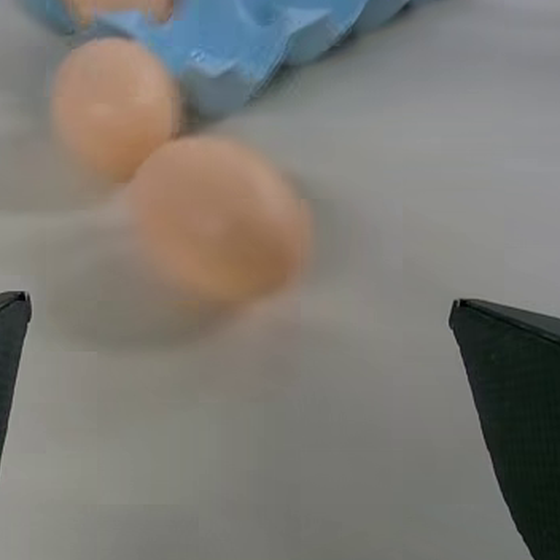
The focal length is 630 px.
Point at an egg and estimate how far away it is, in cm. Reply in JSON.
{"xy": [221, 223], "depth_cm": 14.8}
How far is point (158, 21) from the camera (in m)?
0.23
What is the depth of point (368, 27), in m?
0.27
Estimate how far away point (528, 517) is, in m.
0.08
